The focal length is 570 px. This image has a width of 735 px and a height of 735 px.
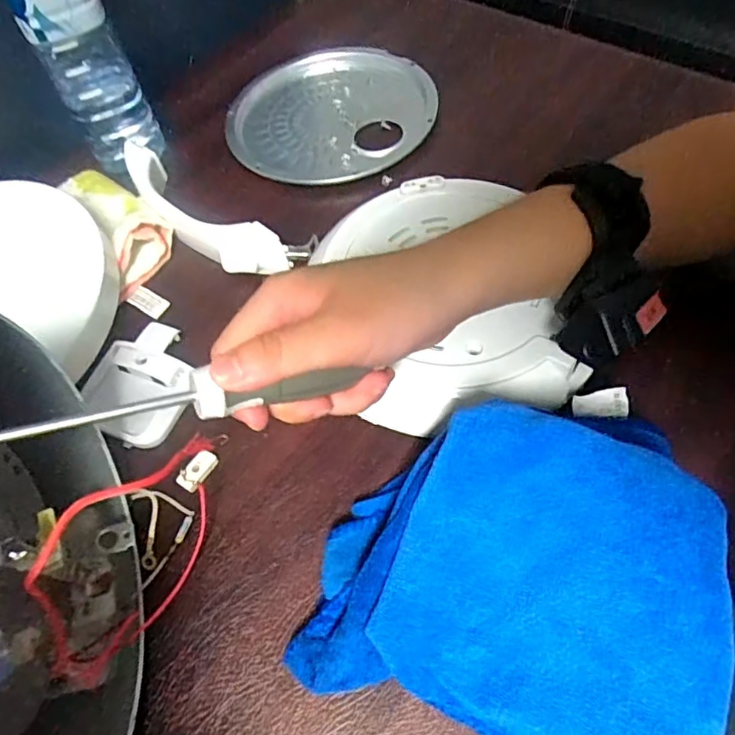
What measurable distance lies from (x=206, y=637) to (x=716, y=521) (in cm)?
24.7

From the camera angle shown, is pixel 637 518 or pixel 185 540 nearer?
pixel 637 518

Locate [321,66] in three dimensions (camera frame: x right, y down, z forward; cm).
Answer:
(-4.4, -28.9, 54.8)

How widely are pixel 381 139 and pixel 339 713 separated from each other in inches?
16.61

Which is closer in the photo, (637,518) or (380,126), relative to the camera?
(637,518)

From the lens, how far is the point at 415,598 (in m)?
0.249

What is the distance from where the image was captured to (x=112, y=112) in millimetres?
470

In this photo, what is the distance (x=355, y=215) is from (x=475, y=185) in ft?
0.286

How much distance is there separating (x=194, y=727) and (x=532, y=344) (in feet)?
0.879

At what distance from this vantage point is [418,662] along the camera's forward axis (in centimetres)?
25.0

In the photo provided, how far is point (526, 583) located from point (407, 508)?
0.201 ft

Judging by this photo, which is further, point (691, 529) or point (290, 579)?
point (290, 579)

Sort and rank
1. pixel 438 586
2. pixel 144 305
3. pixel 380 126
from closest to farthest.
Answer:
pixel 438 586 → pixel 144 305 → pixel 380 126

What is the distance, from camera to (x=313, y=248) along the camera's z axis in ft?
1.347

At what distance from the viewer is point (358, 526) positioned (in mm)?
302

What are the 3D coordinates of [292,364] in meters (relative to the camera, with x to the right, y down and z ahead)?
(-0.029, -0.001, 0.223)

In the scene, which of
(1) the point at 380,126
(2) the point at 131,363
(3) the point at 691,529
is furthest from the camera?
(1) the point at 380,126

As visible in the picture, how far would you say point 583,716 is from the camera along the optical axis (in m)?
0.214

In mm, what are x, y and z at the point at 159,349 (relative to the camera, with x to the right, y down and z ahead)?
(-137, -12, 377)

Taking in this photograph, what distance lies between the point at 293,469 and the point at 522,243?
0.184 m

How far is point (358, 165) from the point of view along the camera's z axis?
47.3 centimetres

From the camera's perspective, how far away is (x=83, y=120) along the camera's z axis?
1.516 ft

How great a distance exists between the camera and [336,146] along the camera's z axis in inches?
19.40
